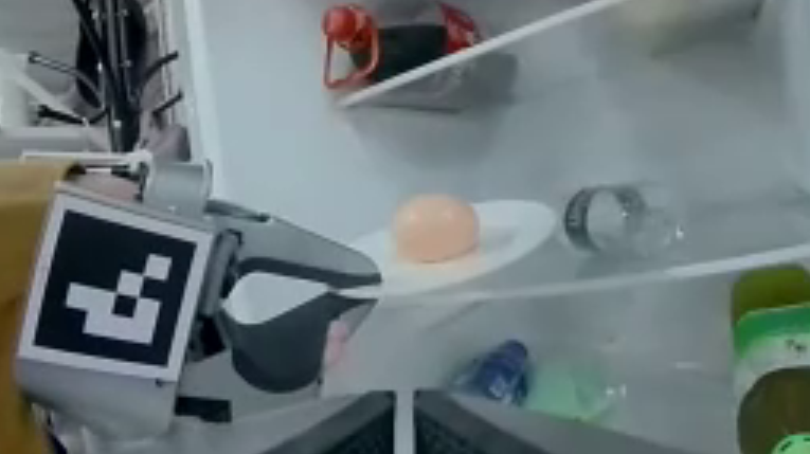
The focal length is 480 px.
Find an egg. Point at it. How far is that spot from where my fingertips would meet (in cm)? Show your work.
Where the fingertips would meet: pixel (367, 392), depth ≈ 10.7 cm
Egg: pixel (436, 230), depth ≈ 28.2 cm
Forward = object depth - fingertip depth = 28.2 - 10.7 = 17.5 cm
Right of the fingertips ≈ 3.1 cm
Down from the fingertips ≈ -1.6 cm
Distance = √(forward² + right² + down²) = √(17.5² + 3.1² + (-1.6)²) = 17.8 cm
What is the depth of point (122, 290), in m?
0.135
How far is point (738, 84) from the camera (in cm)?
49.2
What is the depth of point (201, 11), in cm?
36.9
